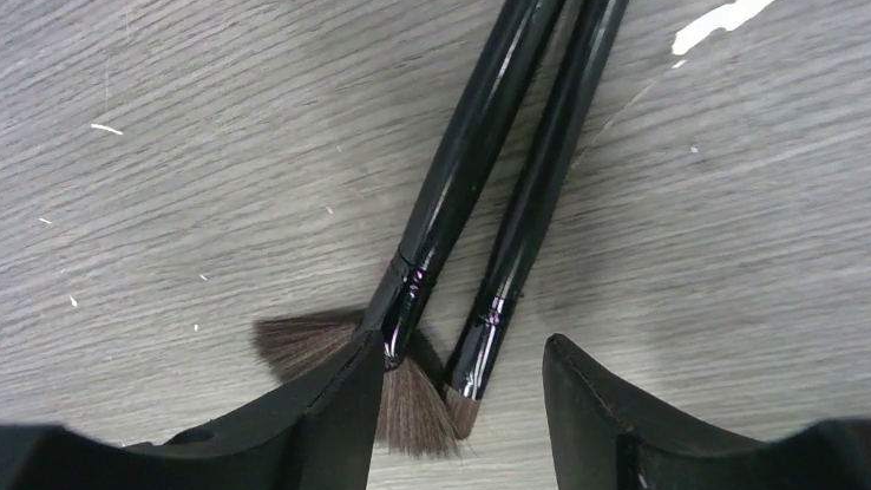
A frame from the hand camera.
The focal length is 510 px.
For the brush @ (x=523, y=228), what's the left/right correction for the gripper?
17 mm right.

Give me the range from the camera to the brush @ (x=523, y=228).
136 mm.

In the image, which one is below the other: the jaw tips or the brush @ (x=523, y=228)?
The jaw tips.

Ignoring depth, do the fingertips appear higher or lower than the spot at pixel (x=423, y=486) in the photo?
Higher.

